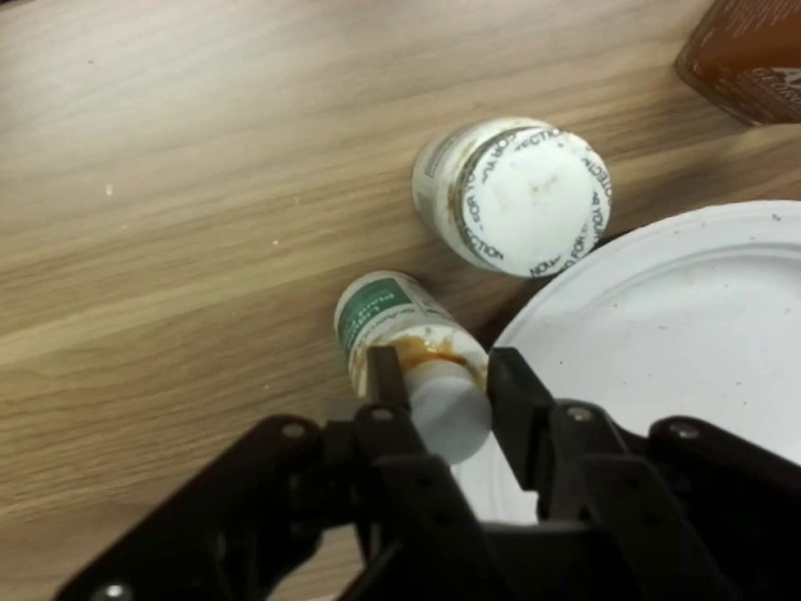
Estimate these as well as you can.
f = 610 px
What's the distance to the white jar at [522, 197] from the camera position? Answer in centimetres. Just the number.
16.0
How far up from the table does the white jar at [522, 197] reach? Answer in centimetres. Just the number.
8.4
